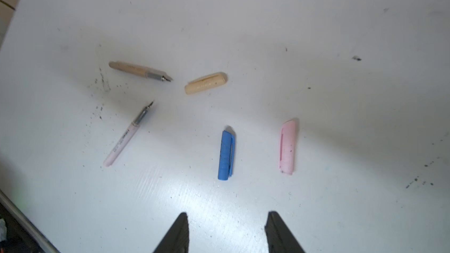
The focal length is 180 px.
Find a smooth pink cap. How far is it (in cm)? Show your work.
Location: (288, 147)
Endpoints: (285, 173), (290, 120)
Apparent span = √((290 - 285)² + (173 - 120)²) = 53 px
Physical span ≈ 5.8 cm
Depth = focal length · physical span / apparent span = 180 · 5.8 / 53 = 19.7 cm
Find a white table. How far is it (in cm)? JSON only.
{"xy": [325, 48], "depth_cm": 21.4}
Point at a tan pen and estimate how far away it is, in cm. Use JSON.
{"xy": [138, 71], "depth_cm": 27.7}
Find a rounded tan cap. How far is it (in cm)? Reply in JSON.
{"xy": [206, 83], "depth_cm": 24.2}
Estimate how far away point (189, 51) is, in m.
0.265
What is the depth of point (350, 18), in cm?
21.0
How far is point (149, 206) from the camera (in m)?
0.258
